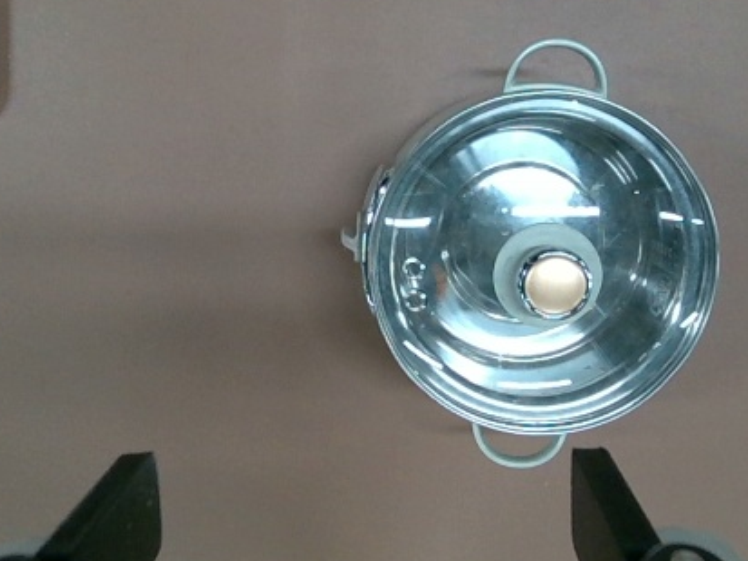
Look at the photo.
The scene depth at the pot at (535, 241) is 17.4 inches.
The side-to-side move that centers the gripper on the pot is 3.6 inches to the right.
